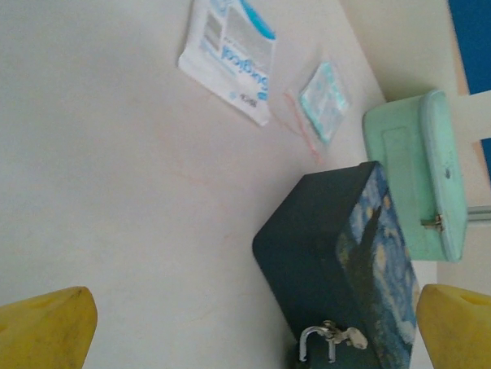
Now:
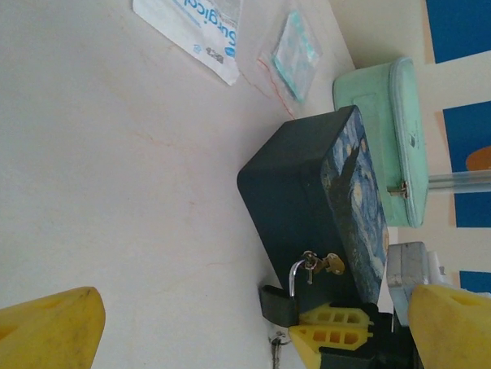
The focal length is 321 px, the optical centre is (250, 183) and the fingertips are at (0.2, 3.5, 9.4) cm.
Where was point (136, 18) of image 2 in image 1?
[180, 73]
